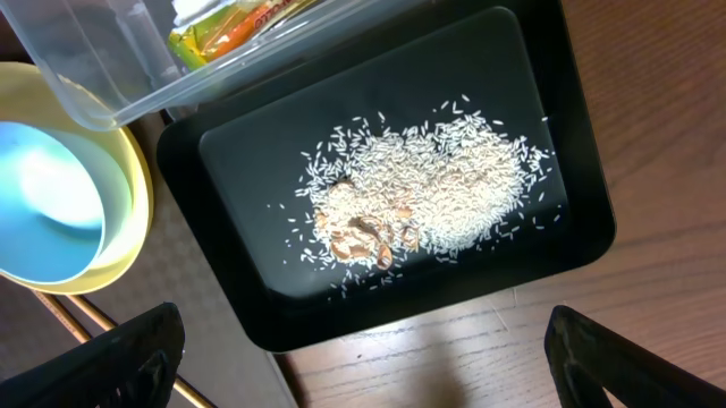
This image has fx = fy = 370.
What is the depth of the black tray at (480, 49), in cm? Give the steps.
True size ≈ 27.3 cm
Opposite edges: (191, 227), (585, 112)
Size in pixels = √((585 − 191)² + (227 − 112)²) = 410 px
Depth = focal length × true size ÷ size in pixels = 370 × 27.3 ÷ 410 = 24.6 cm
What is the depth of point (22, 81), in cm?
27.6
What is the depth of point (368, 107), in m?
0.26
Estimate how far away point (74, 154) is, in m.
0.24
